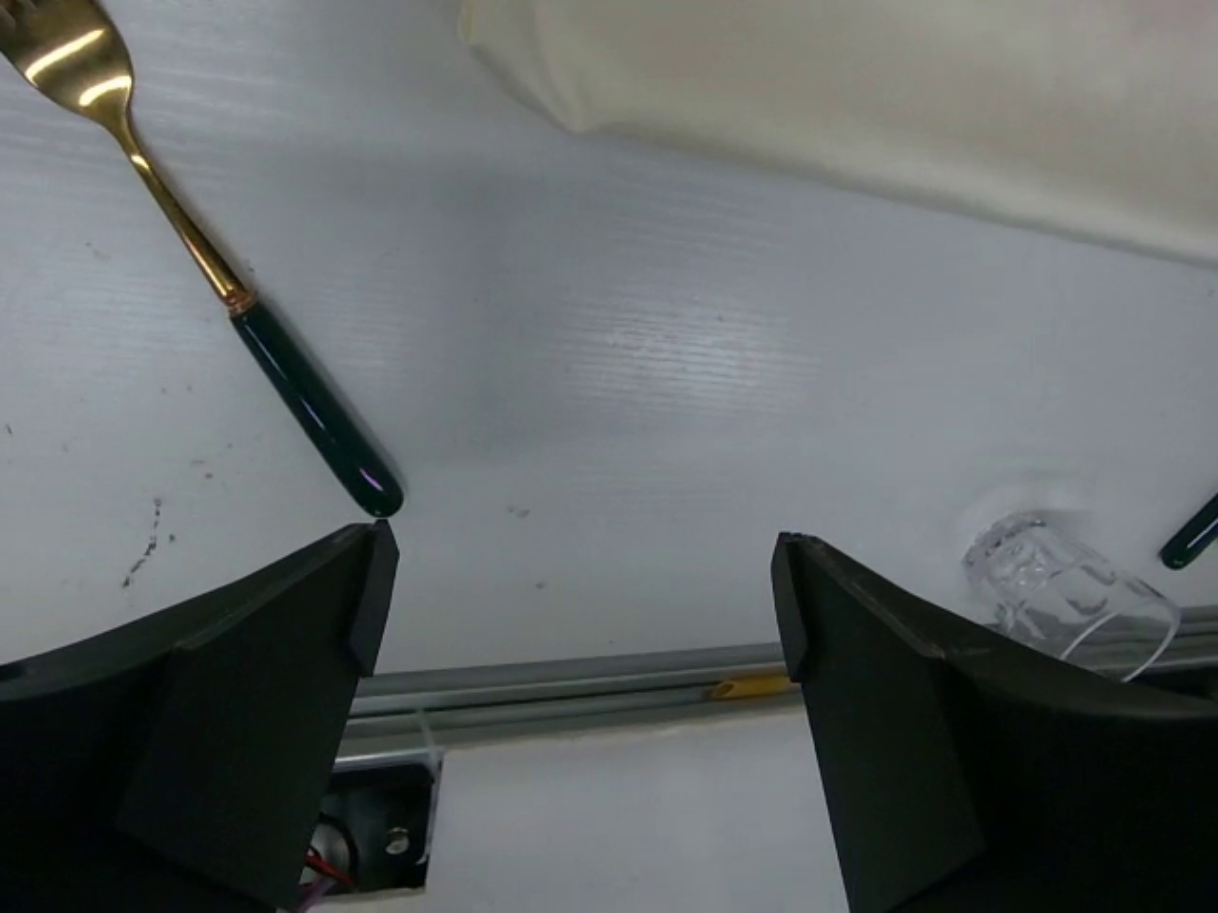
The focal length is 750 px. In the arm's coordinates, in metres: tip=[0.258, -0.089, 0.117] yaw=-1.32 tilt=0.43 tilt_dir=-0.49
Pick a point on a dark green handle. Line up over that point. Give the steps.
Dark green handle: pixel (305, 400)
Going straight down, the gripper lands at: (490, 338)
Error right in the image ≈ -0.058 m
Error up in the image ≈ -0.009 m
Image right, in the arm's axes = (cos(yaw), sin(yaw)) = (cos(-1.32), sin(-1.32)) = (0.248, -0.969)
Image up, in the arm's axes = (-sin(yaw), cos(yaw)) = (0.969, 0.248)
Move = error right × image right + error up × image up = -0.058 × (0.248, -0.969) + (-0.009) × (0.969, 0.248) = (-0.023, 0.054) m
Target = tip + move = (0.258, -0.089) + (-0.023, 0.054) = (0.235, -0.035) m
Length of the move = √((-0.023)² + 0.054²) = 0.059 m
Already lined up (within 0.02 m)? 0.059 ≥ 0.02, so no
